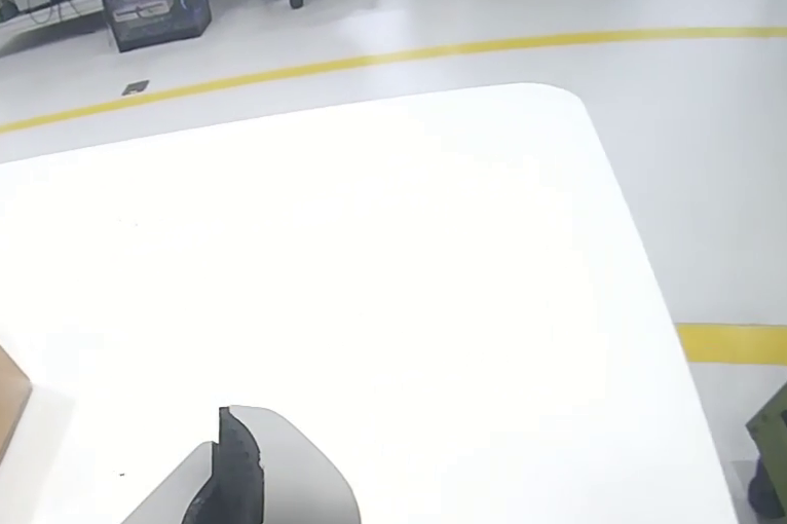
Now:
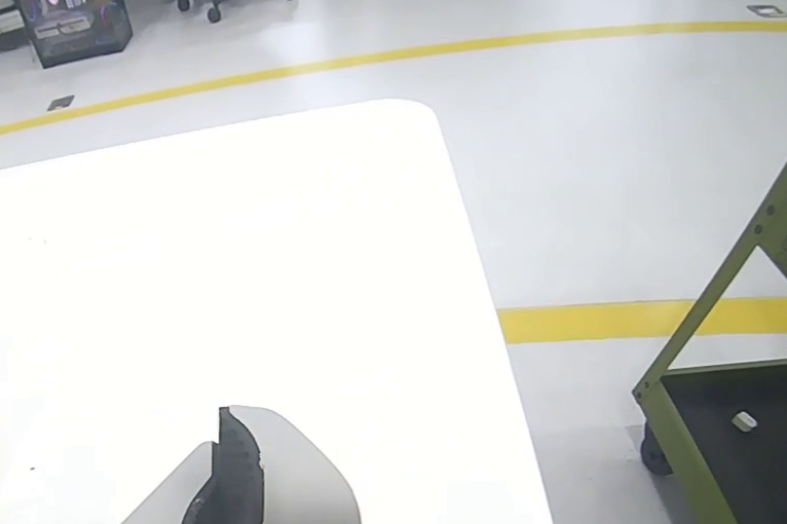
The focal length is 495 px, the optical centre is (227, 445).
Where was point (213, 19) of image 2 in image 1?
[295, 5]
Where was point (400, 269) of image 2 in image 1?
[550, 276]
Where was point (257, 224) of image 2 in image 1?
[375, 215]
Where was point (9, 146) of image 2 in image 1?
[82, 129]
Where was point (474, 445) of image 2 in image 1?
[654, 494]
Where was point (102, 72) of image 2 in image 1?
[179, 57]
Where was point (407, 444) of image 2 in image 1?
[570, 486]
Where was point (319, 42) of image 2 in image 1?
[403, 31]
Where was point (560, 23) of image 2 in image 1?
[666, 19]
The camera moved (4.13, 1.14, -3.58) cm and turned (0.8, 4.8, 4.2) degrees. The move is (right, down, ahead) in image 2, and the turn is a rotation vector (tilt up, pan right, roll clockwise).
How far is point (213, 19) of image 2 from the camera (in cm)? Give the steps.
Match in image 1: (295, 5)
Lens distortion: too large to triangulate
Depth by eye ≈ 226.5 cm
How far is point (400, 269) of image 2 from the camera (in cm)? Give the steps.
Match in image 1: (550, 276)
Lens distortion: too large to triangulate
Depth by eye ≈ 33.7 cm
